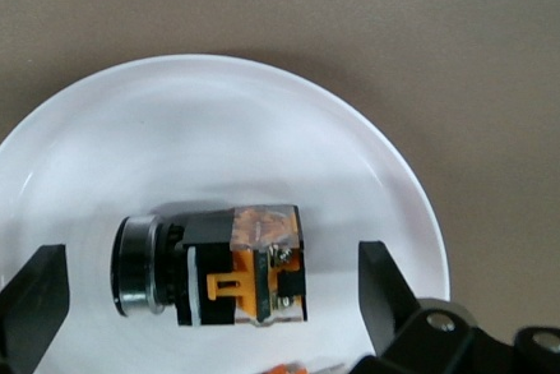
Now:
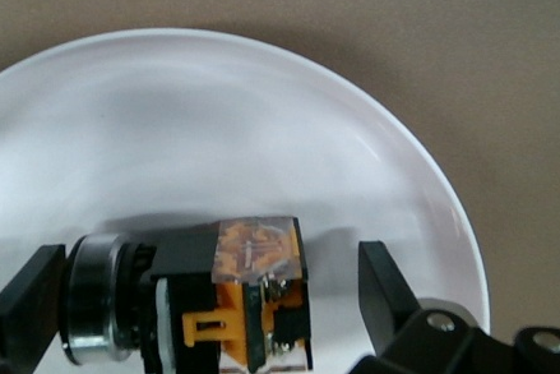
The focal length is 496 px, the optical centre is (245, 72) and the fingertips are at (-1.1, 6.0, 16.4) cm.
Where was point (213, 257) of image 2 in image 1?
[231, 233]
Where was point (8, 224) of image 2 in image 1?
[65, 207]
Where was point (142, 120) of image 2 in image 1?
[173, 126]
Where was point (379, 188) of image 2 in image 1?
[363, 183]
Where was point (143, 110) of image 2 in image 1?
[174, 118]
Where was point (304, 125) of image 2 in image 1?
[303, 131]
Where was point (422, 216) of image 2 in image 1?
[397, 207]
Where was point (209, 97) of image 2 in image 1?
[227, 108]
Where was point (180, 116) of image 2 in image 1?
[204, 123]
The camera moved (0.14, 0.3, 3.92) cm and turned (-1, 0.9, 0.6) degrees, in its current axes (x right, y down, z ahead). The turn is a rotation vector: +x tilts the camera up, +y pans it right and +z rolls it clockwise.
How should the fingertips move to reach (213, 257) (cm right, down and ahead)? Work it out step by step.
In image 1: (231, 233)
Lens distortion: small
With the camera's turn undone = (231, 233) rotated by (1, -0.9, -0.6) degrees = (225, 224)
Shift in y = 224 − 257 = -33 px
Pixels from centre = 224 − 72 = 152 px
Depth = (focal length × move down − pixels from centre × move ahead) ÷ shift = (496 × 0.3 − 152 × 3.92) ÷ (-33) = (148.8 − 595.84) ÷ (-33) = -447.04 ÷ (-33) = 13.5 cm
Right of the camera = (x − centre x) × depth ÷ focal length = (213 − 245) × 13.5 ÷ 496 = -0.9 cm
Down from the camera = (y − centre y) × depth ÷ focal length = (257 − 72) × 13.5 ÷ 496 = 5.0 cm
From the fingertips = (right, down, depth) − fingertips = (-0.9, 5.0, 13.5) − (-1.1, 6.0, 16.4) = (0.2, -1.0, -2.9) cm
Is that point where the fingertips would close? maybe
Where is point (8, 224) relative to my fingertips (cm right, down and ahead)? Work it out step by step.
In image 1: (65, 207)
Lens distortion: small
With the camera's turn undone = (65, 207) rotated by (1, -0.9, -0.6) degrees = (58, 200)
Shift in x = 58 − 8 = 50 px
Pixels from centre = 58 − 245 = -187 px
Depth = (focal length × move right − pixels from centre × move ahead) ÷ shift = (496 × 0.14 − (-187) × 3.92) ÷ 50 = (69.44 − (-733.04)) ÷ 50 = 802.48 ÷ 50 = 16.0 cm
Right of the camera = (x − centre x) × depth ÷ focal length = (8 − 245) × 16.0 ÷ 496 = -7.6 cm
Down from the camera = (y − centre y) × depth ÷ focal length = (224 − 72) × 16.0 ÷ 496 = 4.9 cm
From the fingertips = (right, down, depth) − fingertips = (-7.6, 4.9, 16.0) − (-1.1, 6.0, 16.4) = (-6.5, -1.1, -0.4) cm
Is that point where the fingertips would close? no
